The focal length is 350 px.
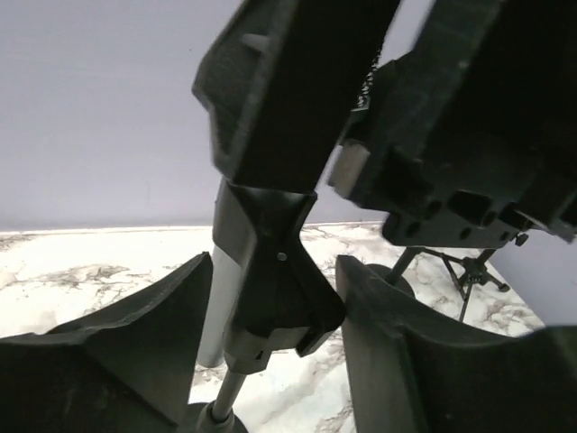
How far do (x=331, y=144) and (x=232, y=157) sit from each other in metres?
0.02

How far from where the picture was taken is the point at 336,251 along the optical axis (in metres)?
0.62

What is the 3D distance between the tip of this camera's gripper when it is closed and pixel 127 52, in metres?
0.35

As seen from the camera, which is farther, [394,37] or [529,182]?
[394,37]

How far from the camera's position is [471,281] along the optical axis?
0.58 meters

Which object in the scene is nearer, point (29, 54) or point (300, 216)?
point (300, 216)

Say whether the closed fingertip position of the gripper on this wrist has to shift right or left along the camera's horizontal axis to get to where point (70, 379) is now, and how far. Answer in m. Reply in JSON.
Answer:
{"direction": "left", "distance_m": 0.028}

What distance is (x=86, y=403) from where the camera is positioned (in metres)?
0.06

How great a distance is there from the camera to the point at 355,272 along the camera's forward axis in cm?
11.9

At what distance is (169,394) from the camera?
0.10m

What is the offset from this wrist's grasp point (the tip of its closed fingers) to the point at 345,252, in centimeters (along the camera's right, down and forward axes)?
(10.3, 3.6, 47.7)

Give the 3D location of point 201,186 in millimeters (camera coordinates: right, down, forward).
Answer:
(-136, -53, 539)

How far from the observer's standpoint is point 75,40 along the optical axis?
36.0cm

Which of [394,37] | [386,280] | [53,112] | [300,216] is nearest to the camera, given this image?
[300,216]

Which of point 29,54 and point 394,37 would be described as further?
point 394,37

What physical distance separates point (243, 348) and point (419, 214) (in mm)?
82

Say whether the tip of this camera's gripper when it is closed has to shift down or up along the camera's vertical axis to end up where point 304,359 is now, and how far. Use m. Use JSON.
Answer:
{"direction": "down", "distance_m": 0.158}

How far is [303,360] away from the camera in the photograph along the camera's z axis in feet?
1.47

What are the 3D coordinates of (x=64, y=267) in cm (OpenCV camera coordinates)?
(-29.8, 6.1, 46.0)

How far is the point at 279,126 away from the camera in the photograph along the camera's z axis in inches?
2.47

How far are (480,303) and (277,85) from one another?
2.206 ft

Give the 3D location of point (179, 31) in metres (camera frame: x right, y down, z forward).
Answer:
(-0.122, -0.208, 0.384)

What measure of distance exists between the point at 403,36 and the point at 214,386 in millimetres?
499

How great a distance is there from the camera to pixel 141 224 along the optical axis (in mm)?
548

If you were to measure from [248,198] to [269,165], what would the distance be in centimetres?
7.6

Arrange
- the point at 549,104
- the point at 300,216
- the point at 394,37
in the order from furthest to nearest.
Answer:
the point at 394,37 → the point at 300,216 → the point at 549,104

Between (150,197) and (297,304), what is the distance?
1.501 feet
